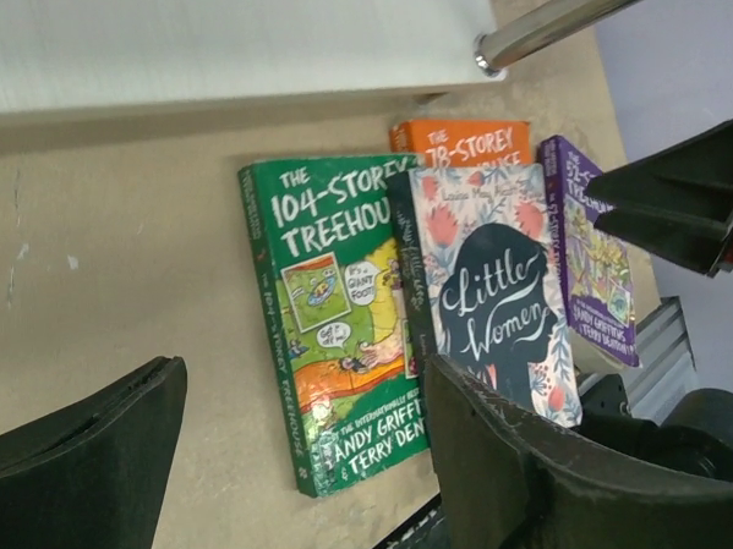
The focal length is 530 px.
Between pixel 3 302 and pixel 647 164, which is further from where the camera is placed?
pixel 647 164

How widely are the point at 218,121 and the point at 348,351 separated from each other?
0.156 m

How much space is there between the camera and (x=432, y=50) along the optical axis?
1.100 feet

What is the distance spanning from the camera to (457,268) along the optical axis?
1.137 feet

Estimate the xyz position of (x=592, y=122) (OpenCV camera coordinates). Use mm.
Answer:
(254, -171, 609)

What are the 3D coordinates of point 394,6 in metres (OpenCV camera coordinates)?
(0.016, -0.161, 0.317)

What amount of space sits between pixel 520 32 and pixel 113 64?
25.6 centimetres

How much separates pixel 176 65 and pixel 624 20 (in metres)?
0.591

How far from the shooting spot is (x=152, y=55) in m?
0.216

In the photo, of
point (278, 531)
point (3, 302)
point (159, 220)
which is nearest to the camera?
point (3, 302)

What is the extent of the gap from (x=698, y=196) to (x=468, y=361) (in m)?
0.162

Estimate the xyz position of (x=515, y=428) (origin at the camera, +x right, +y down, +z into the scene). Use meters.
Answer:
(0.026, 0.027, 0.092)

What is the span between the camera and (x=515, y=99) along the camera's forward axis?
50.9 centimetres

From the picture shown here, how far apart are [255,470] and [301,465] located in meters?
0.027

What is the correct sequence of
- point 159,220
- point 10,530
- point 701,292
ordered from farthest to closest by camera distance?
point 701,292
point 159,220
point 10,530

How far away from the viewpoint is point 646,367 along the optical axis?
61.0cm

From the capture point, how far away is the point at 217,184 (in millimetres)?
299

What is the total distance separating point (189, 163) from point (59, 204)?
0.073m

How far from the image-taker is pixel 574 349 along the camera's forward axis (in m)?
0.468

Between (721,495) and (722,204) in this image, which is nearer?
(721,495)

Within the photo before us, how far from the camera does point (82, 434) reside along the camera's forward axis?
85 millimetres

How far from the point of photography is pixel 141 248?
0.876 feet

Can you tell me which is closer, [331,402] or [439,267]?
[331,402]
